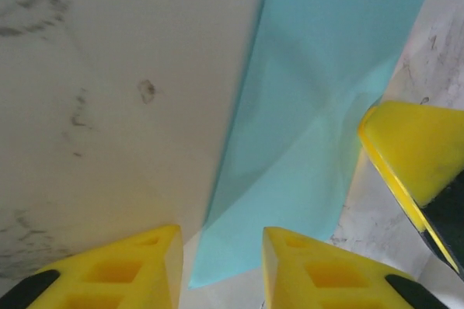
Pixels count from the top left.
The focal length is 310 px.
left or right from the gripper to the paper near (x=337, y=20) = right
fingertips to the paper along approach axis (mm) = 46
